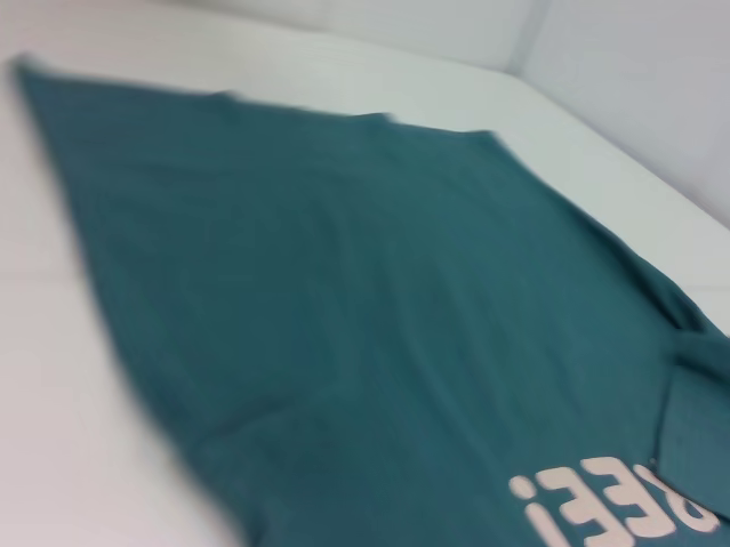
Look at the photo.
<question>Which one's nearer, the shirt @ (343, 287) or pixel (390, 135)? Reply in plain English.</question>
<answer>The closer one is the shirt @ (343, 287).</answer>
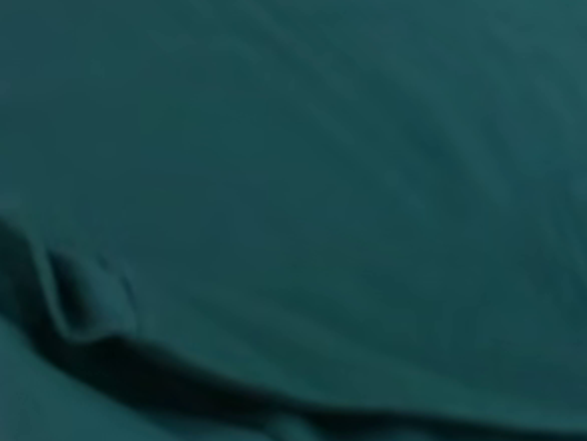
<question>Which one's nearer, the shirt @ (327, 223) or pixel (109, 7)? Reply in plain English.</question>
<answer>The closer one is the shirt @ (327, 223).</answer>
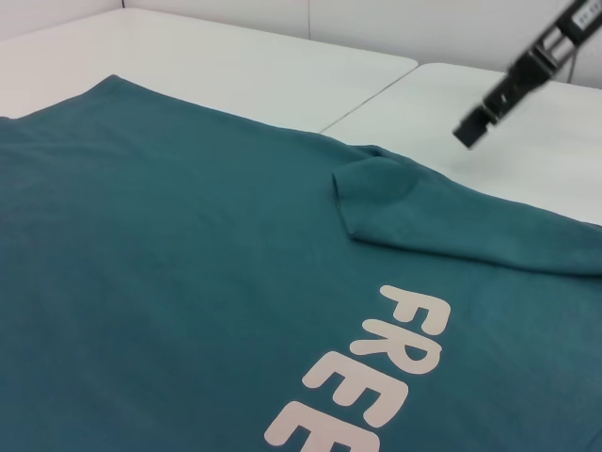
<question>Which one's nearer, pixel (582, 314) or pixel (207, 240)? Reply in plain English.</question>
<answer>The closer one is pixel (582, 314).</answer>
